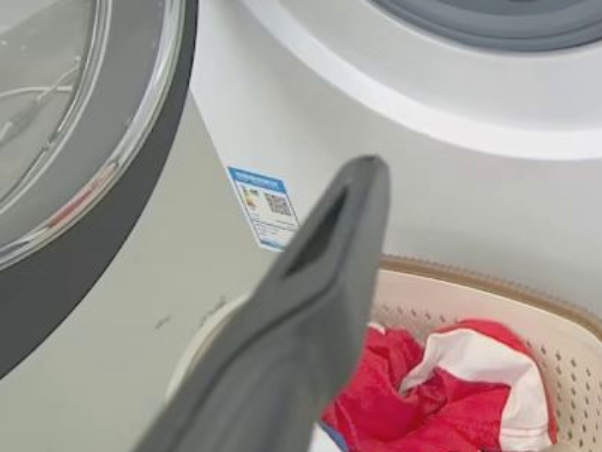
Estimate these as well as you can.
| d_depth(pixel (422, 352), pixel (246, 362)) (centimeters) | 53.7 |
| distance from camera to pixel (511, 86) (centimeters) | 51.3 |
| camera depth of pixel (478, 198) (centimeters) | 58.8 |
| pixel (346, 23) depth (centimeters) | 56.9 |
